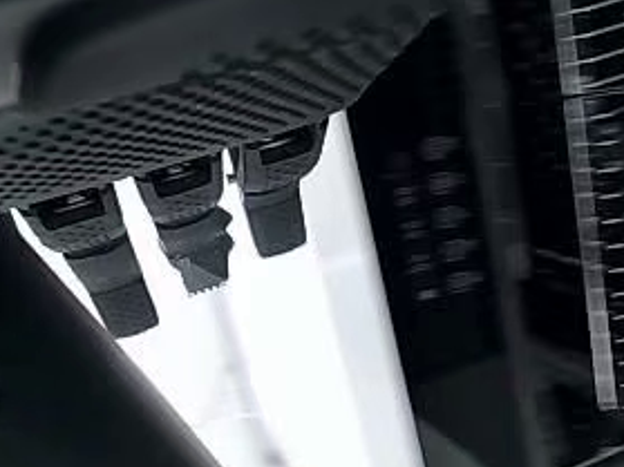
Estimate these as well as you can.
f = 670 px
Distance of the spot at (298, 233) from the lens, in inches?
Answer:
7.2 inches
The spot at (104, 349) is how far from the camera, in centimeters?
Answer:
6.8 centimeters
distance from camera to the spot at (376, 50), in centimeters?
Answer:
8.4 centimeters
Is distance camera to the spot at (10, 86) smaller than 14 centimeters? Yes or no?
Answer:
yes
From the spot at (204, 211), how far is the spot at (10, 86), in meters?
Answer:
0.093 meters
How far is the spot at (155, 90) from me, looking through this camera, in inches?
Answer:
3.0 inches
